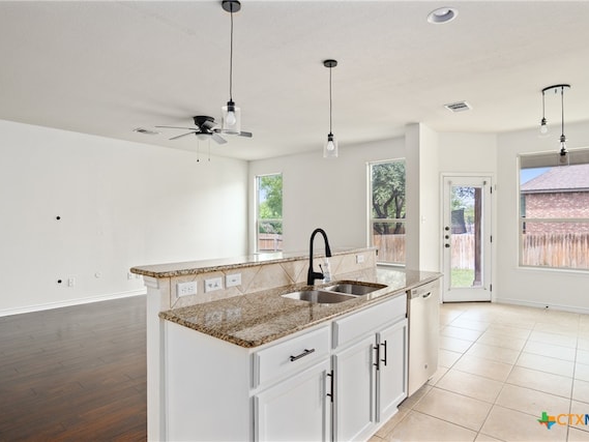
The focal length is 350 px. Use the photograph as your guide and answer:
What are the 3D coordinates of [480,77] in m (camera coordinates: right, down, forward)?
(1.74, -1.34, 3.31)

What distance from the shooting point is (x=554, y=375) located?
3.00 metres

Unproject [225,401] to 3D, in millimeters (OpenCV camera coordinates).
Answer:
(-287, 745, 1469)

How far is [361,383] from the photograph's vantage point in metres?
1.99

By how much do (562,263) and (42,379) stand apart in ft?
21.0

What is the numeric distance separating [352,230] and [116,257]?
162 inches

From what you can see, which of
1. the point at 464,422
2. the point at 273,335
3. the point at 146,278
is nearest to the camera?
the point at 273,335

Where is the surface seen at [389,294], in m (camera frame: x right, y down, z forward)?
(0.60, 0.46, 2.22)

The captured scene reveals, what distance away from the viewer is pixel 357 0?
6.98 feet

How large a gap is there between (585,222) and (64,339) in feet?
22.3

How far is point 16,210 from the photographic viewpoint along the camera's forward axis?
4924 millimetres

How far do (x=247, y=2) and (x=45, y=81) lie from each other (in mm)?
2455

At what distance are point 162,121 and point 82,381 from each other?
3312mm

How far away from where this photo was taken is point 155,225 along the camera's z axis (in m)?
6.51

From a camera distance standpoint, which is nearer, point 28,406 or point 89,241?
point 28,406

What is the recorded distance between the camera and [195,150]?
6933 millimetres

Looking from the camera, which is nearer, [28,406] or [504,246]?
[28,406]

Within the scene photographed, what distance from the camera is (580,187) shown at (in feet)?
16.3

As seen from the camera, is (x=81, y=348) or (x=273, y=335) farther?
(x=81, y=348)

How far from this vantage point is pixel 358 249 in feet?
10.8

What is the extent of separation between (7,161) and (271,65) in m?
4.16

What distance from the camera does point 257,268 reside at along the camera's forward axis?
226 cm

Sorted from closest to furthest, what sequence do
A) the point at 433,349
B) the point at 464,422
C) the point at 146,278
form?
the point at 146,278
the point at 464,422
the point at 433,349
